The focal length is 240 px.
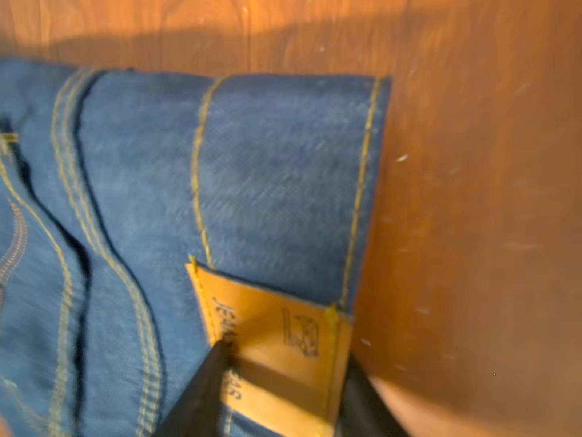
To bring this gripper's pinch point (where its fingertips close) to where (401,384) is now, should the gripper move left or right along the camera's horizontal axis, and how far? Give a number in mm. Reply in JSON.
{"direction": "right", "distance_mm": 46}

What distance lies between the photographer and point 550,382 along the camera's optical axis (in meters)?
0.076

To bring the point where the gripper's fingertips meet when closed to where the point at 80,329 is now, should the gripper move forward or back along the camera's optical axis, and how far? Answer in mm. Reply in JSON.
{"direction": "forward", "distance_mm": 33}

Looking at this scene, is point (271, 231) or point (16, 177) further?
point (16, 177)

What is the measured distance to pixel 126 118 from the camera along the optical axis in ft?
0.277

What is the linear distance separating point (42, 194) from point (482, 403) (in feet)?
0.613

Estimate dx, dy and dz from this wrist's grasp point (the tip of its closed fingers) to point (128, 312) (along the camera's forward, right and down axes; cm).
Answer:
(1.7, -7.0, -0.7)

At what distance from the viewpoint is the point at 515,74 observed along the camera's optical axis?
0.064m

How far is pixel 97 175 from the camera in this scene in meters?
0.089

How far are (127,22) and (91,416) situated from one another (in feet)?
0.645

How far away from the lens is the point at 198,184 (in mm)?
79

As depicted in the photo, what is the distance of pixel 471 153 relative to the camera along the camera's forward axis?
7.1cm

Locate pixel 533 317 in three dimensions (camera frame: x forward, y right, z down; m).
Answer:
(0.074, 0.069, 0.026)

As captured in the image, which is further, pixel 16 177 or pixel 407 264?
pixel 16 177

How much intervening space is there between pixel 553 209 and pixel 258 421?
0.374ft

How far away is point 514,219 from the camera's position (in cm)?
7.1

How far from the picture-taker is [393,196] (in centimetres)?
8.0

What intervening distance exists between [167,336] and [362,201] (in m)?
0.100

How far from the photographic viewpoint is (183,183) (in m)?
0.080

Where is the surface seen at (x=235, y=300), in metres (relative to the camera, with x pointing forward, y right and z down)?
(0.083, -0.019, 0.026)

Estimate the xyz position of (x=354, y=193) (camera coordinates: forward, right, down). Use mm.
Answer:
(72, 18, -7)

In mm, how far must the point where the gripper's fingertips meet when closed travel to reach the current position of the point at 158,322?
55

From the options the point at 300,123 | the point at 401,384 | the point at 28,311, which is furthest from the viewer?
the point at 28,311

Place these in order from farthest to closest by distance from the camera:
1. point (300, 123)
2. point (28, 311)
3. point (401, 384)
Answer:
1. point (28, 311)
2. point (401, 384)
3. point (300, 123)

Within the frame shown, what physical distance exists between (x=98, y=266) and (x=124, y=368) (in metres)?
0.053
